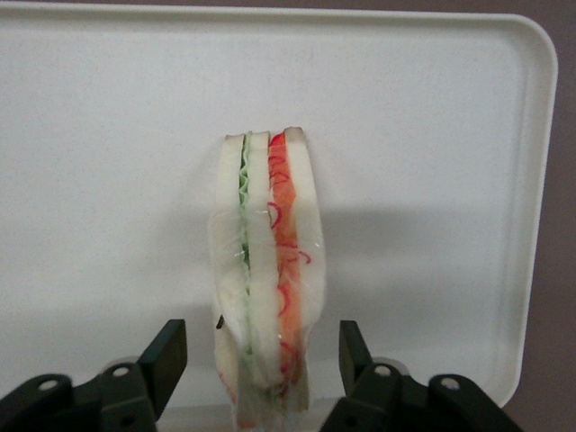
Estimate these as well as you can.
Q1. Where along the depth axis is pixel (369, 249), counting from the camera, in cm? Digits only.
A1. 22.6

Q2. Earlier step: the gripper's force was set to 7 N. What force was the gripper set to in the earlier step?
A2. The gripper's force was set to 7 N.

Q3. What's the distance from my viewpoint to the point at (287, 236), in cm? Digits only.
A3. 15.2

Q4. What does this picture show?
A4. A plastic-wrapped sandwich with white bread and orange-red and green fillings lies on a pale tray, with two black gripper fingers at the bottom edge.

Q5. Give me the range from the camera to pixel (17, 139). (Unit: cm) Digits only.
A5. 19.8

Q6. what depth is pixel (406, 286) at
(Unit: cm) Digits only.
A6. 23.3

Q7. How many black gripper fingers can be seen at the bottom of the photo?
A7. There are two black gripper fingers.

